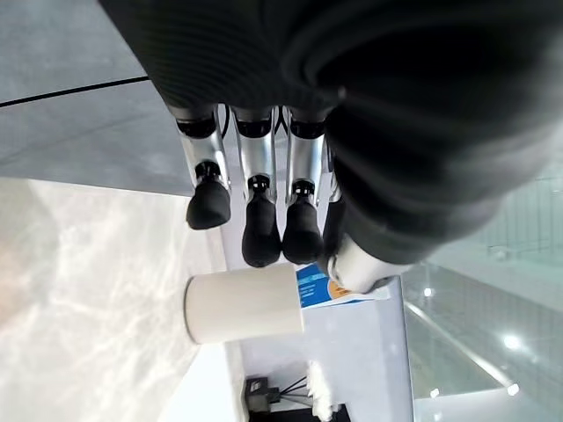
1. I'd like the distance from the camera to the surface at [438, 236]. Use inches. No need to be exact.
About 3 in.
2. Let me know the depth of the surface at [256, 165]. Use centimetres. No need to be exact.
About 15 cm.
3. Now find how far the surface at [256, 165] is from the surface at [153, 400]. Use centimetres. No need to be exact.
About 19 cm.
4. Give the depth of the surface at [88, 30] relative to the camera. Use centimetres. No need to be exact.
About 42 cm.
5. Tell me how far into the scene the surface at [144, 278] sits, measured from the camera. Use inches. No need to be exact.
About 9 in.
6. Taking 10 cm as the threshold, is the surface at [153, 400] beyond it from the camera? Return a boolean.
True
